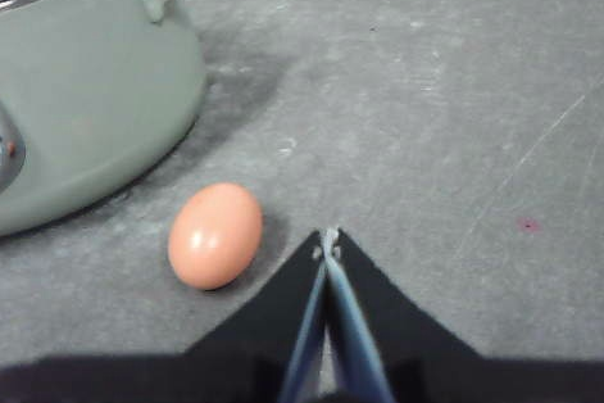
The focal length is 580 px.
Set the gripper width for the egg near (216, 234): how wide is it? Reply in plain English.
In reality, the egg near (216, 234) is 0.045 metres wide.
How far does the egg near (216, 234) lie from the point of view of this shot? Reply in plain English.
Measured from the camera, the egg near (216, 234) is 0.276 metres away.
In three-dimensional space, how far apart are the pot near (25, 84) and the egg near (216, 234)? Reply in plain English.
distance from the pot near (25, 84) to the egg near (216, 234) is roughly 0.120 metres
